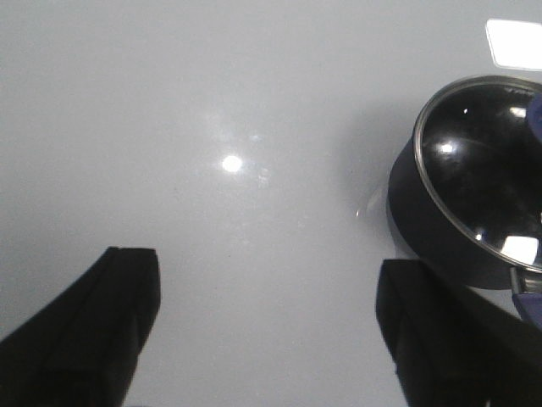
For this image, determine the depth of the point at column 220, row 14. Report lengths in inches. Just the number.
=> 19.5
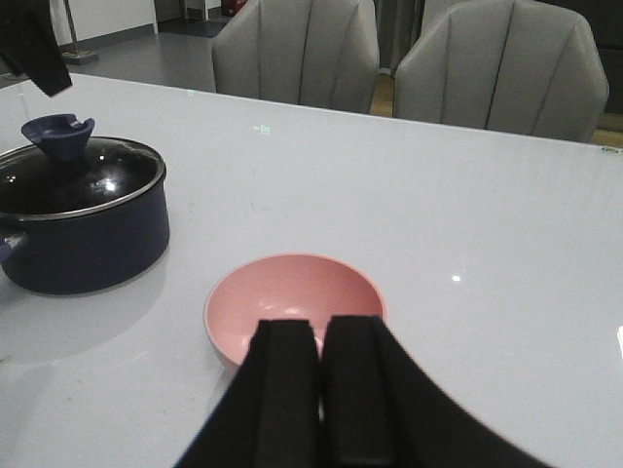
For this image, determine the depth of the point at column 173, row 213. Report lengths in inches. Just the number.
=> 22.8
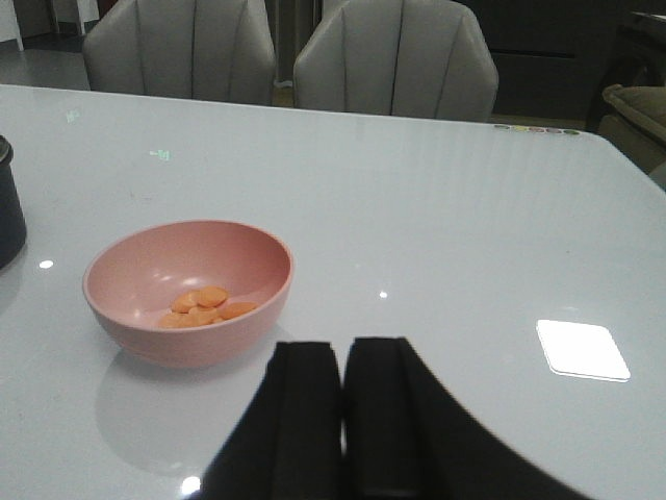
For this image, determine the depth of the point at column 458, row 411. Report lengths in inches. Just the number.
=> 3.4
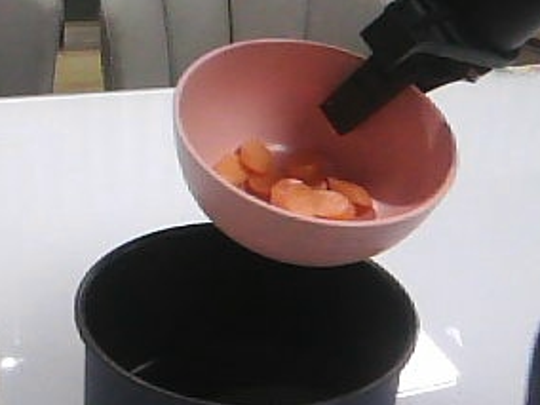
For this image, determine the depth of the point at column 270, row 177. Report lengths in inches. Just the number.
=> 18.0
